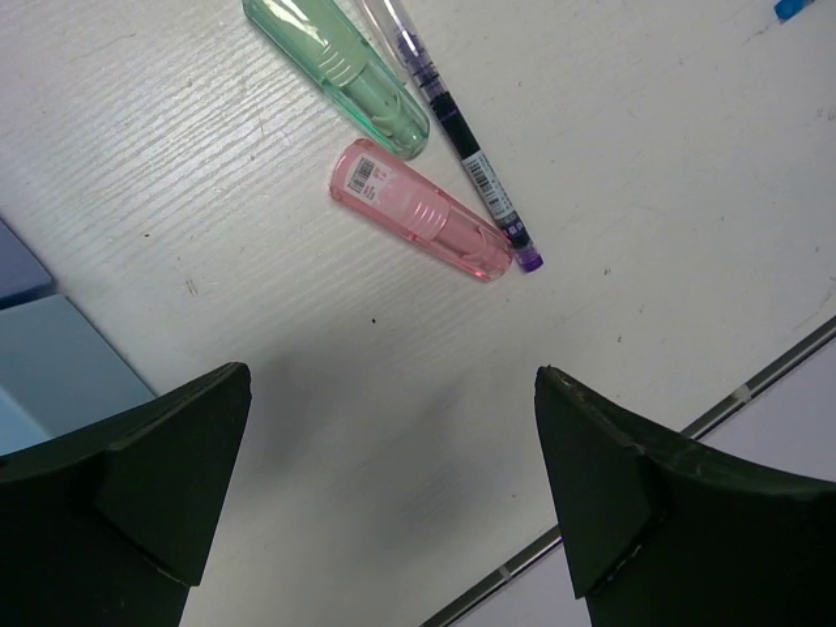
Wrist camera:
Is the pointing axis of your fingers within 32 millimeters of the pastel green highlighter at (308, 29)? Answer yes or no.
No
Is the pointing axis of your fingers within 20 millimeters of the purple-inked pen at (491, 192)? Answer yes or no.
No
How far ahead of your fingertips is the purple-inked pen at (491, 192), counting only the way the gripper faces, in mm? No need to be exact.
98 millimeters
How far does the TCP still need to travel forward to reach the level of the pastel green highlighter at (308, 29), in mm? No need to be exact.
121 millimeters
